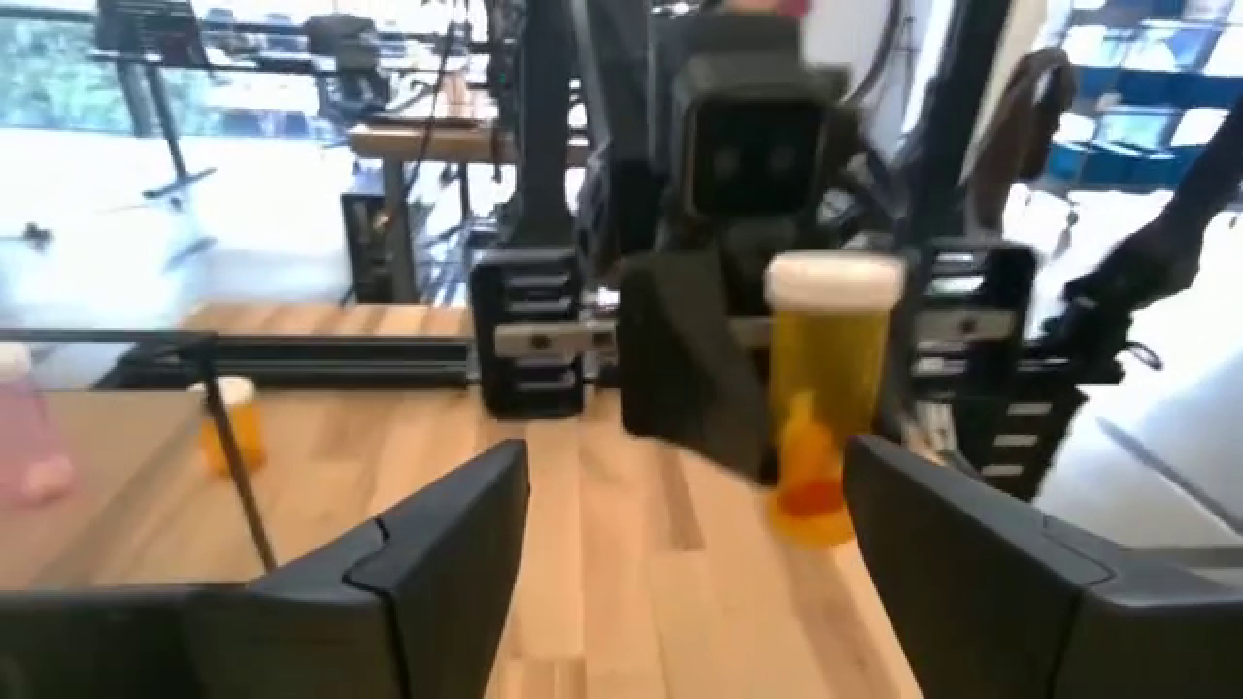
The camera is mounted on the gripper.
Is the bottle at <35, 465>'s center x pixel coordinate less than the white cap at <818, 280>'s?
yes
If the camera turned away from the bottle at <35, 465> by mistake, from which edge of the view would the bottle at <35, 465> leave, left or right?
left
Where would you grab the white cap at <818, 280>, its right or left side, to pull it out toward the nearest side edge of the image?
right
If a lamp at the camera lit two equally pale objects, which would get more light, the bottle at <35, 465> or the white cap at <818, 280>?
the white cap
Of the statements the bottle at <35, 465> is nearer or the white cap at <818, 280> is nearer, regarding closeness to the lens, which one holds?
the white cap is nearer
